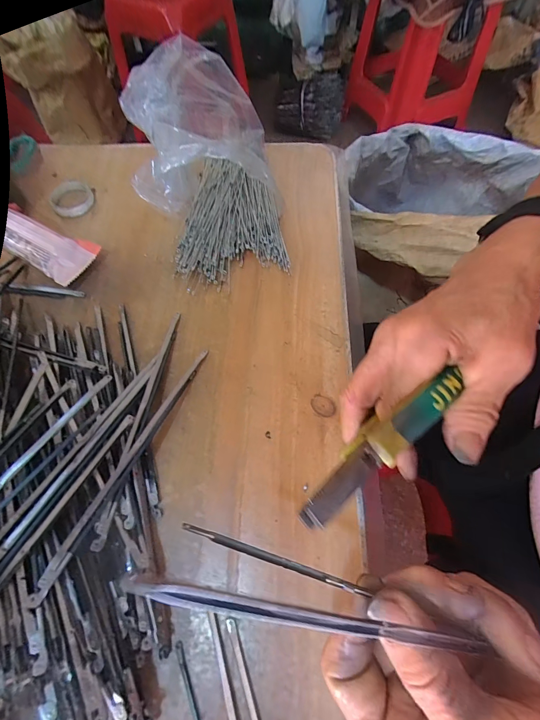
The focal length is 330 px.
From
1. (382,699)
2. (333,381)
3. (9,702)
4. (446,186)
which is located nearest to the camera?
(382,699)

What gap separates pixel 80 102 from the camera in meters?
1.236

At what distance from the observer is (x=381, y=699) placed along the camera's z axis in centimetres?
13.7

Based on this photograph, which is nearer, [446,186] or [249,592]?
[249,592]

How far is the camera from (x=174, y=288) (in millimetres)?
323

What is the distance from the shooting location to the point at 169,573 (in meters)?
0.218

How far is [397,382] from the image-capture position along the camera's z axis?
180 millimetres

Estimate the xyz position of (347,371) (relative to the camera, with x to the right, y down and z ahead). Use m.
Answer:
(0.065, 0.010, 0.280)

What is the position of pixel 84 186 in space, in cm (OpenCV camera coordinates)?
(-21.0, -19.7, 38.0)

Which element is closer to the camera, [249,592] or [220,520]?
[249,592]

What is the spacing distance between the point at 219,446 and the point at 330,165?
348 mm

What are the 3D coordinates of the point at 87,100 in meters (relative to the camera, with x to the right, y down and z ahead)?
(-0.684, -0.973, 1.254)

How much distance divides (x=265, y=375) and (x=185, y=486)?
0.104m

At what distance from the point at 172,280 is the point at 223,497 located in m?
0.205

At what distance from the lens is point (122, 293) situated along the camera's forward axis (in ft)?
1.054

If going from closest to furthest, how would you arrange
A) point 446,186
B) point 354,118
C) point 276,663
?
point 276,663, point 446,186, point 354,118

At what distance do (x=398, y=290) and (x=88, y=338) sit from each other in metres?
0.482

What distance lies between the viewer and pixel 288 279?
32.2 cm

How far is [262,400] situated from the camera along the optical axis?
27.0 cm

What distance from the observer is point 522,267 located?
0.610ft

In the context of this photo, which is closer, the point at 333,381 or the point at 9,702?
the point at 9,702

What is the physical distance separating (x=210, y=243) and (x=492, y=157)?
50.4cm

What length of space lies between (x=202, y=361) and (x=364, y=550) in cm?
18.5
